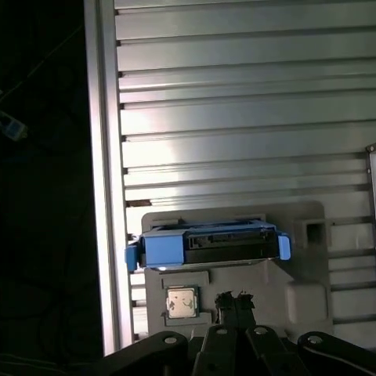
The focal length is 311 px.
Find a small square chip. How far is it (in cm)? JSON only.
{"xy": [180, 301], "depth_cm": 35.0}
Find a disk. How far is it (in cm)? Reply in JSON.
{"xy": [208, 245], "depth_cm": 21.9}
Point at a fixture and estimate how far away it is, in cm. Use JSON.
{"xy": [309, 259], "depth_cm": 36.9}
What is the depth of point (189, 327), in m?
0.350
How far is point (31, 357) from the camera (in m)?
1.164
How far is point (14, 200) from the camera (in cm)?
116.8
